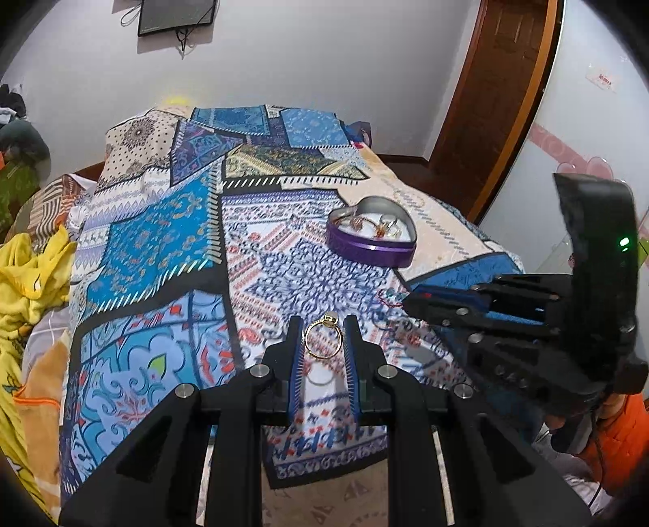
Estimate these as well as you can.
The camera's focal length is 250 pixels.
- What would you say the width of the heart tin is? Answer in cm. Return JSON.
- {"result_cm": 9.6}
